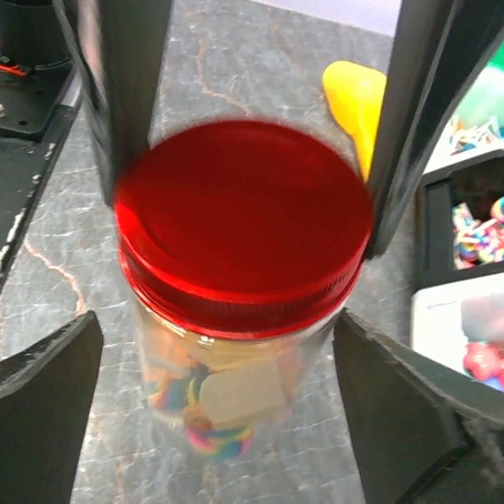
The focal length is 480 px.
<question>open gripper how much for the red lid located at (242,204)? Give it in cm. Round it.</question>
<answer>6 cm</answer>
